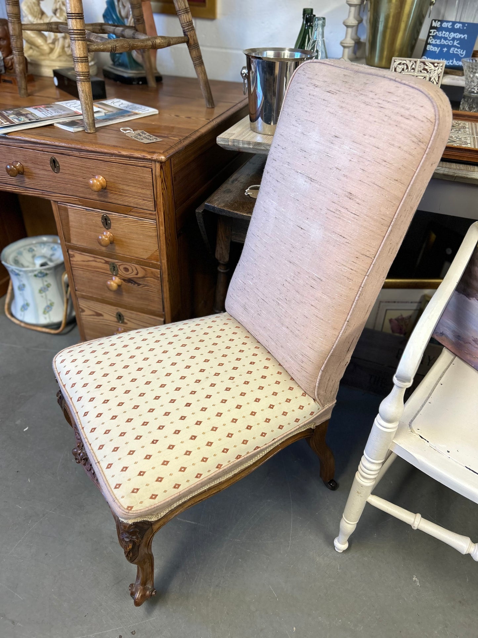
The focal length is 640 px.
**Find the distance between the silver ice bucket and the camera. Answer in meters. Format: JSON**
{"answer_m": 1.53}

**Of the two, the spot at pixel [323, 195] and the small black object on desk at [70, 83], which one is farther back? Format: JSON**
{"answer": "small black object on desk at [70, 83]"}

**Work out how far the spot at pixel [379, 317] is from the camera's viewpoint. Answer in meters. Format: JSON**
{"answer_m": 1.91}

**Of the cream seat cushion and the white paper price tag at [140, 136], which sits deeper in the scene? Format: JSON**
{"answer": "white paper price tag"}

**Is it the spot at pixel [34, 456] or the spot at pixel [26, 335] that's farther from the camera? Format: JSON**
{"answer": "spot at pixel [26, 335]"}

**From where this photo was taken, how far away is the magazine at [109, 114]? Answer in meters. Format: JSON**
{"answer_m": 1.72}

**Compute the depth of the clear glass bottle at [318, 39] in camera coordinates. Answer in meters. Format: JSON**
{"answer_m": 1.75}

